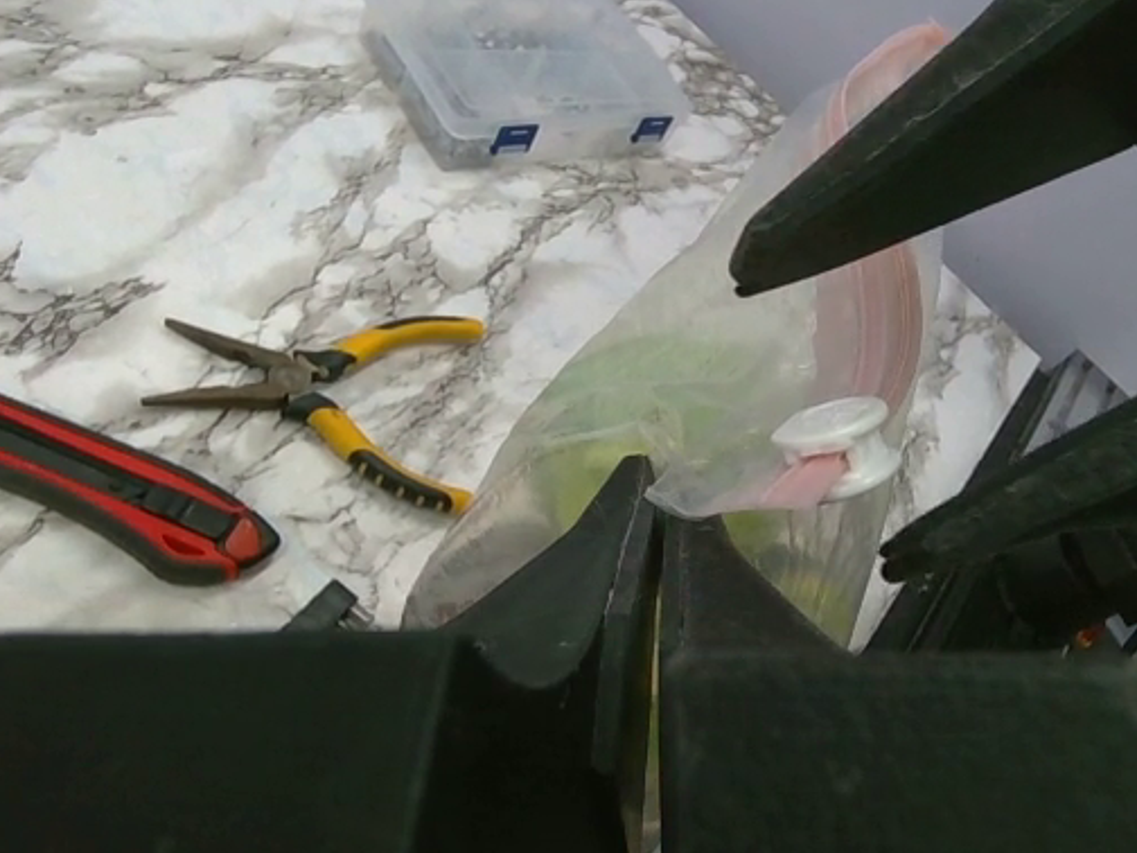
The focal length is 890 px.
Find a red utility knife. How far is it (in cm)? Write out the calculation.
Position in the image: (190, 533)
Edges: (91, 528), (131, 448)
Span in the image = √((131 - 91)² + (528 - 448)²) = 89 px
Actual span ≈ 3.4 cm
Depth = focal length × actual span / span in the image = 890 × 3.4 / 89 = 34.0 cm
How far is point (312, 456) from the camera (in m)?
0.40
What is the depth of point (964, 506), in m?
0.10
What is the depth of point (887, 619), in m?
0.52
